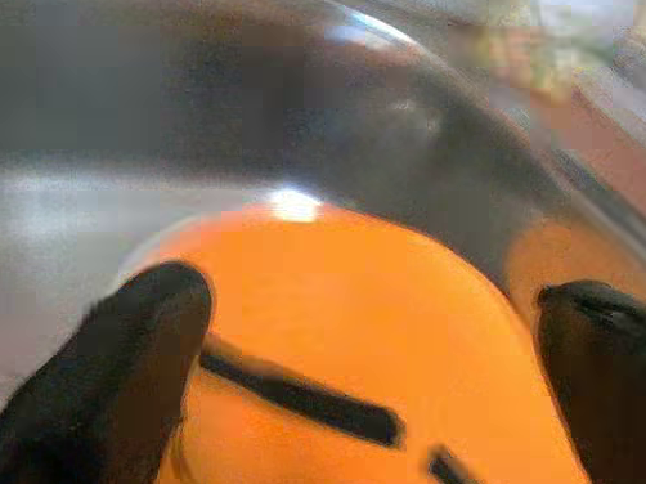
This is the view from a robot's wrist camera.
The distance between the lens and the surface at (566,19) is 13.7 in.
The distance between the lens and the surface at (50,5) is 9.7 in.
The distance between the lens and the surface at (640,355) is 2.7 in.
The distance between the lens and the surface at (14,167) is 10.8 in.
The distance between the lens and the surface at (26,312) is 10.6 in.
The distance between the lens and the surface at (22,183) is 11.1 in.
